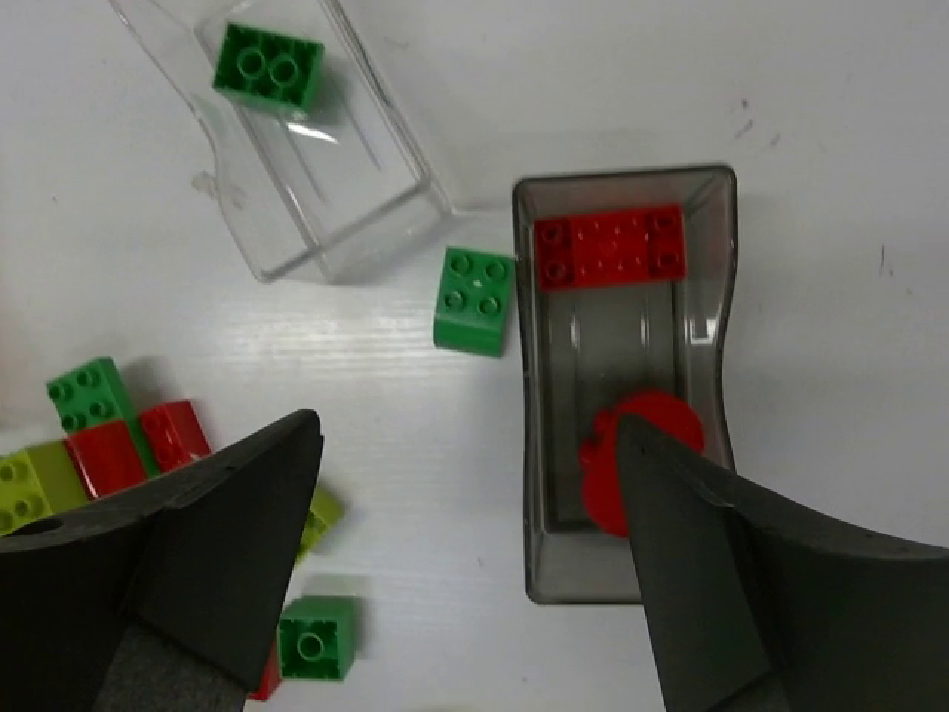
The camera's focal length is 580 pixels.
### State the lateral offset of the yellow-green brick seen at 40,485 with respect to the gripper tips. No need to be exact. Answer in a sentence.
My estimate is 18 centimeters left.

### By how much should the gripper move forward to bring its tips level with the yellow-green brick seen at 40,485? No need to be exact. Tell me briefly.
Still 3 centimeters.

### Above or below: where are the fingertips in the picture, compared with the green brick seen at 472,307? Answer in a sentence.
The fingertips appear below the green brick seen at 472,307 in the picture.

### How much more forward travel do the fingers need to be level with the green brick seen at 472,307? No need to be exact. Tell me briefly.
10 centimeters from the fingertips.

